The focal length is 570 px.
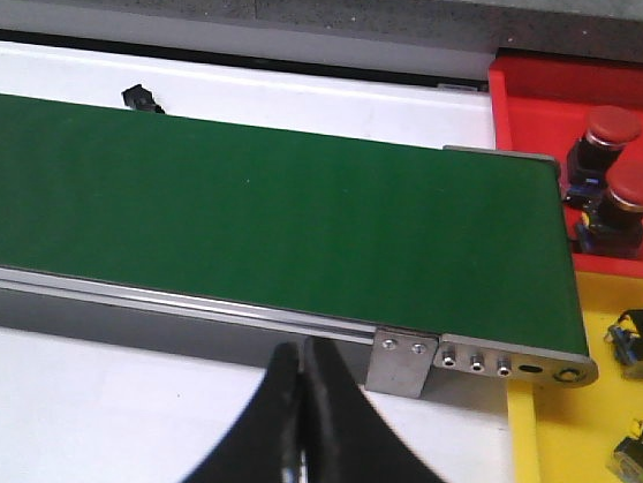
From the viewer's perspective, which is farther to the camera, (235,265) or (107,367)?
(107,367)

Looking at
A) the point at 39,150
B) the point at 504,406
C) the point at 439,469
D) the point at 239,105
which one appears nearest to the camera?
the point at 439,469

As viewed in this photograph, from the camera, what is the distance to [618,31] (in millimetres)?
480

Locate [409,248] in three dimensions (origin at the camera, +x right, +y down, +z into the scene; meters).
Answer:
(0.052, 0.004, 0.338)

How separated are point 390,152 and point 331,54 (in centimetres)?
20.6

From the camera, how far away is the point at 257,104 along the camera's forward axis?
535mm

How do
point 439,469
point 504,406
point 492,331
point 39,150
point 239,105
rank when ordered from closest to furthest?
point 492,331 < point 439,469 < point 504,406 < point 39,150 < point 239,105

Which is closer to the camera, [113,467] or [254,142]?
[113,467]

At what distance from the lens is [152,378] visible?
0.353 meters

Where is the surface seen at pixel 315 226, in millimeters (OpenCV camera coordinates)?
(-4, -9, 346)

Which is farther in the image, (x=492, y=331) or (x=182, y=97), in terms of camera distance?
(x=182, y=97)

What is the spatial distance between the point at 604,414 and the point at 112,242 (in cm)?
30.9

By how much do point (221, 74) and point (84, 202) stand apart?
26.1 centimetres

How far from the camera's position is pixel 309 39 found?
54.2cm

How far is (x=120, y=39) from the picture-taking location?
568mm

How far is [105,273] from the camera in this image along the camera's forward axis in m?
0.317

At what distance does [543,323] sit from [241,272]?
0.544 ft

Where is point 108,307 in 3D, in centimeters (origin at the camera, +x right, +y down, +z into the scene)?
(-12.4, 3.8, 33.0)

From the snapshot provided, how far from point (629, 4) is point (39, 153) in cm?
48.3

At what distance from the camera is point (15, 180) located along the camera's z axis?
0.360 meters

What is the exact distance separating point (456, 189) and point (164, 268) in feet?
0.625

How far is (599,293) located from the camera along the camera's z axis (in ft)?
1.275

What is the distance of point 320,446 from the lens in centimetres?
8.0
